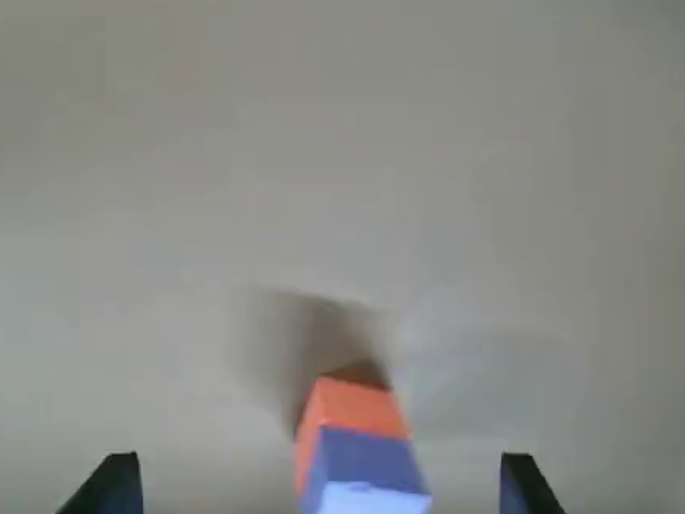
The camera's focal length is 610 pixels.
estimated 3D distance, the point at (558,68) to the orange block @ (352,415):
270 mm.
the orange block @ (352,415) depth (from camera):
403 mm.
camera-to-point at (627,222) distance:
437 mm.
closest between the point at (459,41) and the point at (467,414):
The point at (459,41).
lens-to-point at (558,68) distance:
402 mm.
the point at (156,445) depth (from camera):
444 mm.
